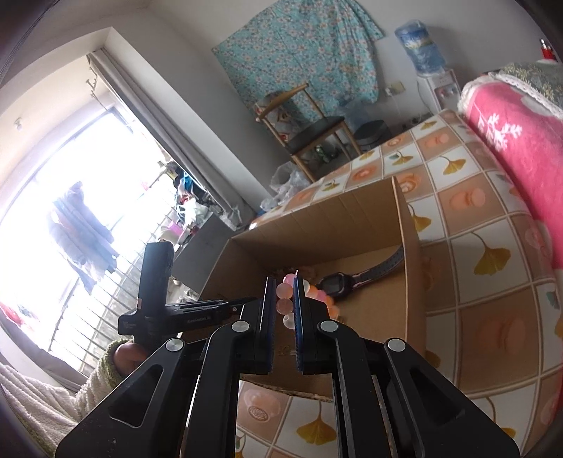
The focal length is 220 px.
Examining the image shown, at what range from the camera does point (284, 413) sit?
20.5 cm

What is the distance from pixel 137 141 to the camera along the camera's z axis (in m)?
2.149

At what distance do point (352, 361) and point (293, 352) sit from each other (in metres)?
0.244

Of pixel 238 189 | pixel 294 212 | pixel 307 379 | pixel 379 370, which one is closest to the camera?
pixel 379 370

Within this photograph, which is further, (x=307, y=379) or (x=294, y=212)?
(x=294, y=212)

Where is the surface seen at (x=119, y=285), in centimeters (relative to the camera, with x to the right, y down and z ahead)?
(-184.9, 59.2, 179.4)

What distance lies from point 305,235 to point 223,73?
6.516 ft

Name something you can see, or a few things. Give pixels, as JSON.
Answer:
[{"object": "pink blanket", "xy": [520, 148]}]

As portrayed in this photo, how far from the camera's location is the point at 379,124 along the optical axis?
48.75 inches

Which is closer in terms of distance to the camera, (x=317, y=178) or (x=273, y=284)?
(x=273, y=284)

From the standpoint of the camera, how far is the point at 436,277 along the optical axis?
21.3 centimetres

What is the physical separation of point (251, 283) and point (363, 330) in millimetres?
230

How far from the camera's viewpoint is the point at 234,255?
1.259ft

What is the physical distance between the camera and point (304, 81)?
4.790 feet

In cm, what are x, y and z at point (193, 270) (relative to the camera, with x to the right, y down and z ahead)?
(-67.8, 27.5, 142.8)

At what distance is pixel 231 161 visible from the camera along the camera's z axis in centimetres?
161.5

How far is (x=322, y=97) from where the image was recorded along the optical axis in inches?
60.09

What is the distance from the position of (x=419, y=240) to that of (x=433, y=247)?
2.7cm
